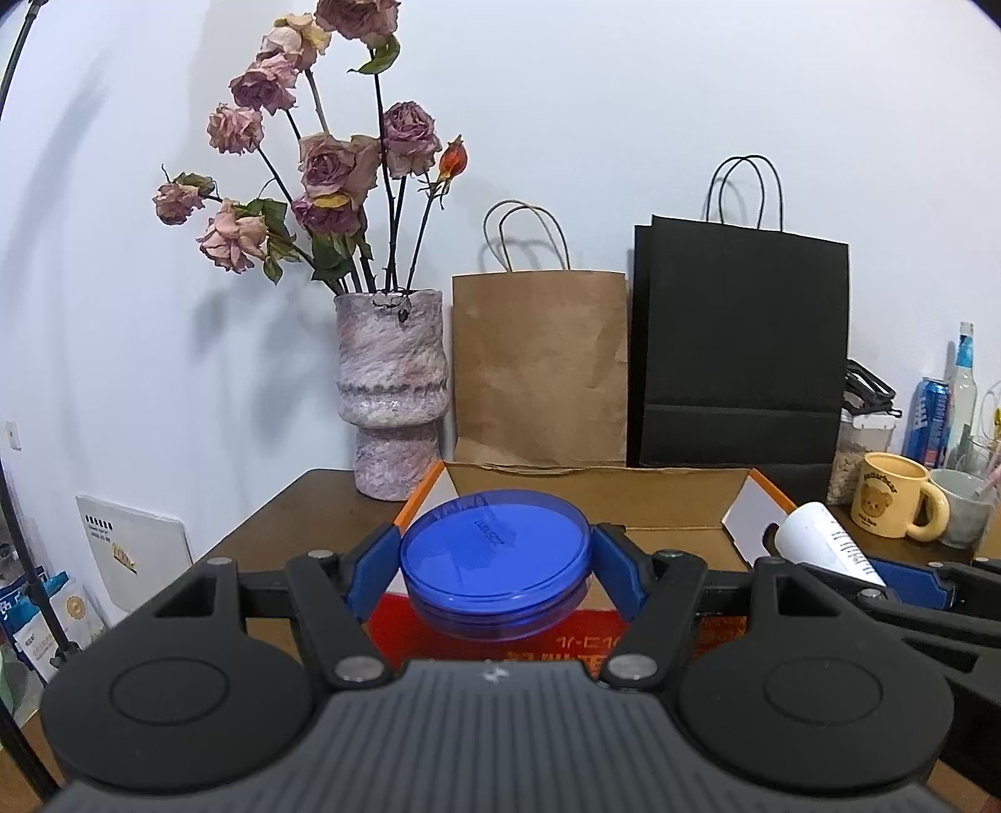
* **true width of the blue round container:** 5.8 centimeters
